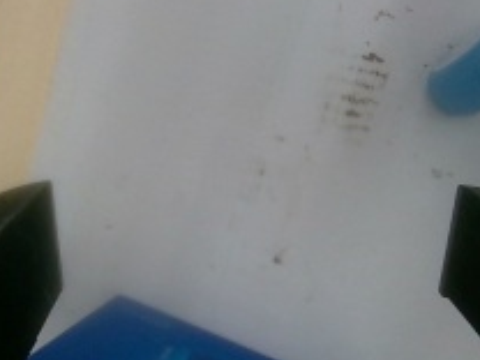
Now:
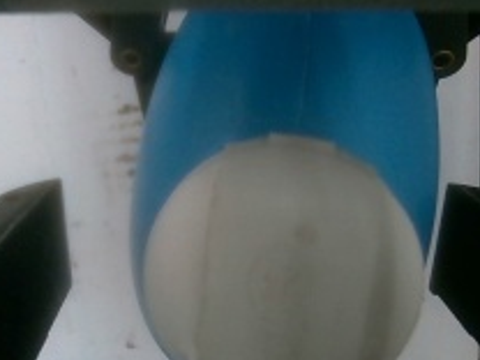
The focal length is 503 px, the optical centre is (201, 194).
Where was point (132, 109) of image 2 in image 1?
[376, 59]
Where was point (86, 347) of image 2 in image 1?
[237, 246]
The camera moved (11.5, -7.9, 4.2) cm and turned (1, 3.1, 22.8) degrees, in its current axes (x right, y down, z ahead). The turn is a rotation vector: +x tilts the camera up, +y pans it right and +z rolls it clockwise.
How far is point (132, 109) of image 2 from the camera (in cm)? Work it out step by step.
Match in image 1: (376, 59)
Lens distortion: small
With the camera's turn undone = (376, 59) rotated by (-1, -3.1, -22.8) degrees = (283, 19)
Disparity in x = 283 - 132 = 151 px
Pixels from centre = 283 - 201 = 82 px
Depth = (focal length * move right - pixels from centre * move ahead) / disparity = (503 * 11.5 - 82 * 4.2) / 151 = (5784.5 - 344.4) / 151 = 5440.1 / 151 = 36.0 cm
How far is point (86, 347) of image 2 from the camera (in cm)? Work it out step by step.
Match in image 1: (237, 246)
Lens distortion: small
With the camera's turn undone = (237, 246) rotated by (-1, -3.1, -22.8) degrees = (229, 242)
Disparity in x = 229 - 86 = 143 px
Pixels from centre = 229 - 201 = 28 px
Depth = (focal length * move right - pixels from centre * move ahead) / disparity = (503 * 11.5 - 28 * 4.2) / 143 = (5784.5 - 117.6) / 143 = 5666.9 / 143 = 39.6 cm
